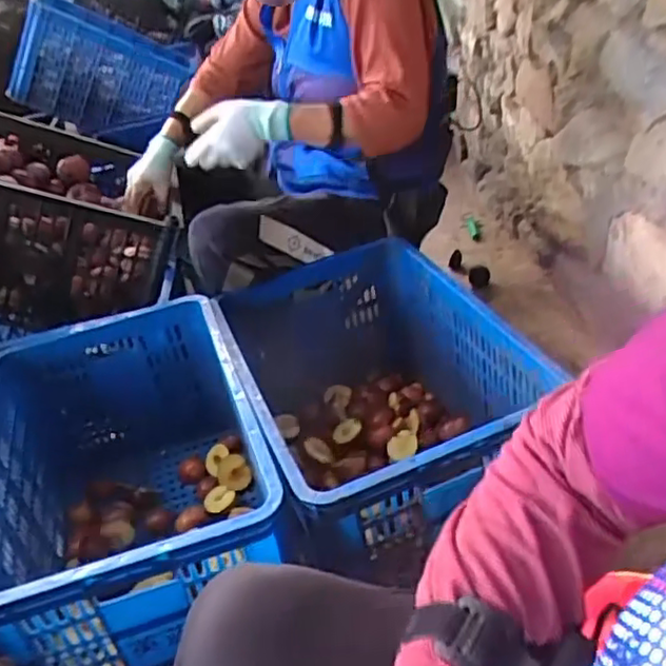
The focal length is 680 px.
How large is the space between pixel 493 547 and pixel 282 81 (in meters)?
1.06

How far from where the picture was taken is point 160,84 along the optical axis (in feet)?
7.34

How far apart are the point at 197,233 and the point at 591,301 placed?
0.79 metres

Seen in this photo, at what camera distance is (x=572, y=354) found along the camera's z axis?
59.10 inches

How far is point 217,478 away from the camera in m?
1.22

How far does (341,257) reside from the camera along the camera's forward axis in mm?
1252

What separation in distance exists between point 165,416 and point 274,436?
0.52m

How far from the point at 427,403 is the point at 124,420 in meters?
0.57

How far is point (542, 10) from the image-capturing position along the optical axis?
4.259 feet

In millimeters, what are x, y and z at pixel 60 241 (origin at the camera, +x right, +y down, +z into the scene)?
(-522, -175, 1297)

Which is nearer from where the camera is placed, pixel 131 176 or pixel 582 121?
pixel 582 121

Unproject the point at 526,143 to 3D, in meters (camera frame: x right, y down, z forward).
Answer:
(0.444, -0.435, 1.555)

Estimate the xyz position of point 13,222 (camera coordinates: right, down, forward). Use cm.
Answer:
(-58.1, -20.0, 122.9)

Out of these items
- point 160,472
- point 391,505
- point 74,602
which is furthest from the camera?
point 160,472

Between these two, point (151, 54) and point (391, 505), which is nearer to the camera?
point (391, 505)

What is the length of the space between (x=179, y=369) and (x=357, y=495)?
23.69 inches

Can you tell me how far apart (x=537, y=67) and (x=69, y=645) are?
1.31 m

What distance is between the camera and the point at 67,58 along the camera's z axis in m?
2.05

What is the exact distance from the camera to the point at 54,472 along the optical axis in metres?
1.26

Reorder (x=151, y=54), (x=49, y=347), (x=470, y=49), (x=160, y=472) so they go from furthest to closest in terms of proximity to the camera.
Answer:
(x=151, y=54) → (x=470, y=49) → (x=160, y=472) → (x=49, y=347)

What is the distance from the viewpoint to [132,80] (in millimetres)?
2210

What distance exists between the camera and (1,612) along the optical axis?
0.70 m

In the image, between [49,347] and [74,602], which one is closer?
[74,602]
